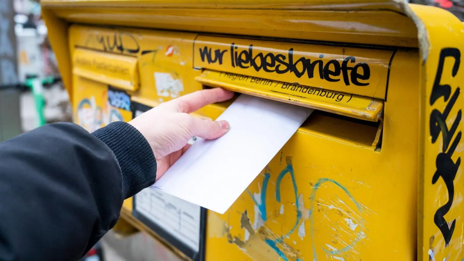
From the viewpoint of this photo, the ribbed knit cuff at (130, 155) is 44.3 centimetres away.
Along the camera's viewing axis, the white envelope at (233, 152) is 47.1 centimetres out.
